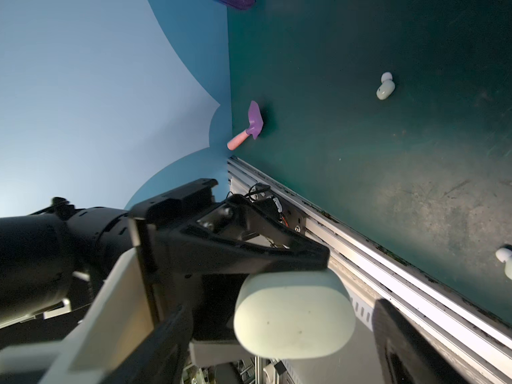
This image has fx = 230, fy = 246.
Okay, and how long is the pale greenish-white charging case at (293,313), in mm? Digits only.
56
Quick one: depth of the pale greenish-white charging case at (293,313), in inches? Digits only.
4.1
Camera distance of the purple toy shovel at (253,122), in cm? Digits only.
52.8
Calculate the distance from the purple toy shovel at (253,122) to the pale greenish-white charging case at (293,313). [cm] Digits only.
47.1
